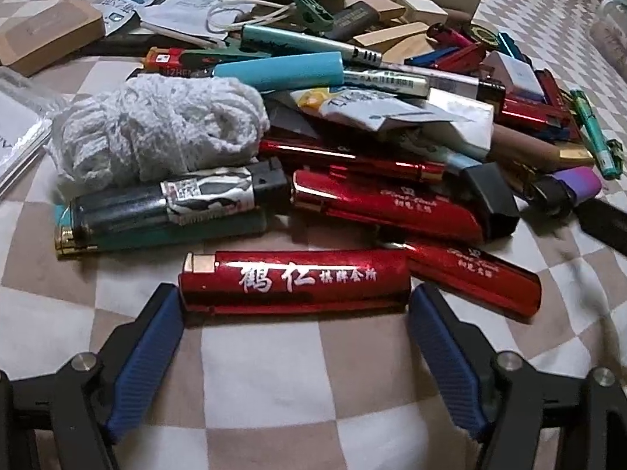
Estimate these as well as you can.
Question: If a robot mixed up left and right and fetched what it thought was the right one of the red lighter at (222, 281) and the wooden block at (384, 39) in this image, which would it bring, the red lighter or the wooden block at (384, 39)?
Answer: the red lighter

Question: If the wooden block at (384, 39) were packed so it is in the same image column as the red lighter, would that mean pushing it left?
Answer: yes

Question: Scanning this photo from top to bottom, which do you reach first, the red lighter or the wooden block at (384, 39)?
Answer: the wooden block

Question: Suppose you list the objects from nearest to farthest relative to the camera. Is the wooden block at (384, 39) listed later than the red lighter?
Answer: yes

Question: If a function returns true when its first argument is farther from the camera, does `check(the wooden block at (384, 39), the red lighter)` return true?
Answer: yes

